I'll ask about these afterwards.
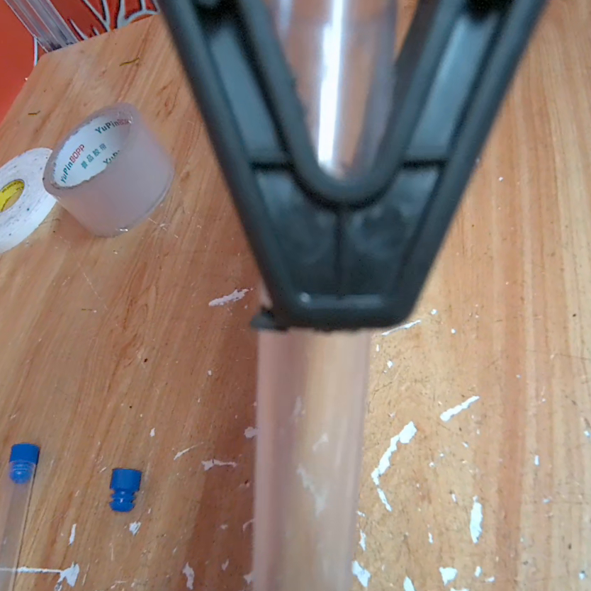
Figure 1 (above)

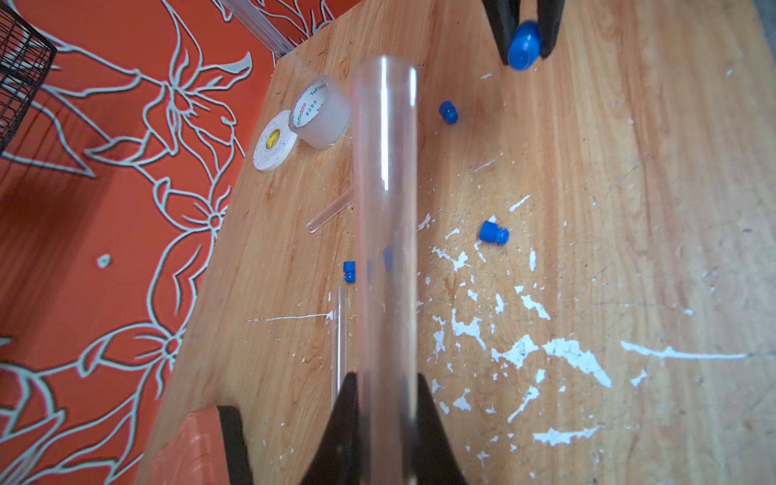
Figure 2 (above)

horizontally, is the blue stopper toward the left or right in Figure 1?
left
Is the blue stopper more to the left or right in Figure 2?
right
